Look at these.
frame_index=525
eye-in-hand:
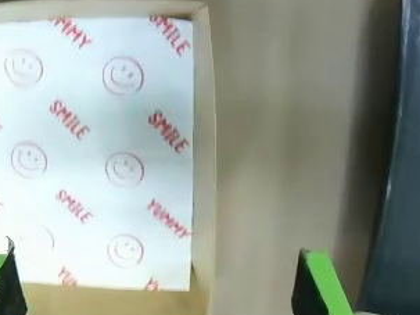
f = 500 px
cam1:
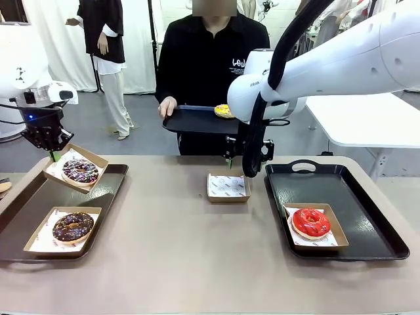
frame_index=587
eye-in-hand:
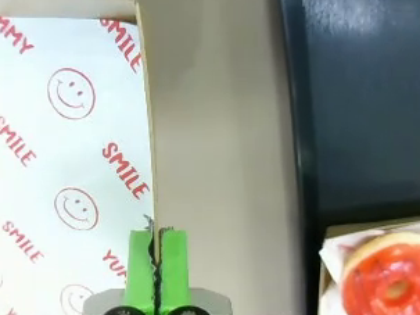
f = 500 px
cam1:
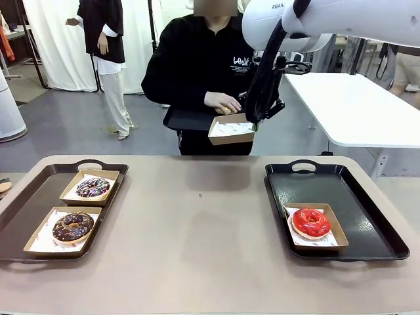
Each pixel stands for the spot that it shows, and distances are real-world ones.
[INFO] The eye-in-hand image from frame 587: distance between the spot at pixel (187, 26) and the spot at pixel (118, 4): 8 inches.
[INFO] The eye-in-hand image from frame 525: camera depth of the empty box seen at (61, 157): 9 inches.
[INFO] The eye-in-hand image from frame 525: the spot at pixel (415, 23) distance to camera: 8 inches.
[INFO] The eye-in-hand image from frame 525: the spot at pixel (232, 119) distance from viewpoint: 9 inches.
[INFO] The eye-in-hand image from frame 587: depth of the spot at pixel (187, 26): 13 inches.
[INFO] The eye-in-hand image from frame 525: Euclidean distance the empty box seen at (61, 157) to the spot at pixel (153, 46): 3 inches.
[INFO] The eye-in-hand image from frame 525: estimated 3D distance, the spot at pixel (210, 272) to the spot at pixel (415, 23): 6 inches.
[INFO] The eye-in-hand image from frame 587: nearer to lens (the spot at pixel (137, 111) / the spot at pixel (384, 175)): The spot at pixel (137, 111).
